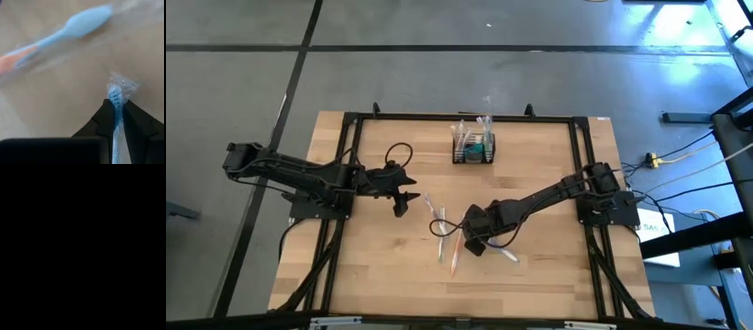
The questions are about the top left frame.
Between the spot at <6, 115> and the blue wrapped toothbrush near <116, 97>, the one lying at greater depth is the spot at <6, 115>.
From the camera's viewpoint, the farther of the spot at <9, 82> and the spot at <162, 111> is the spot at <9, 82>.
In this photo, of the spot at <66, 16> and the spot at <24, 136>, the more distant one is the spot at <24, 136>.
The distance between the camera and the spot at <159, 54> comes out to 3.8 in.
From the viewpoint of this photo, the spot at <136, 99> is 4.1 in away.
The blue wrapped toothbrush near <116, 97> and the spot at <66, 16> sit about 2.7 in from each other.
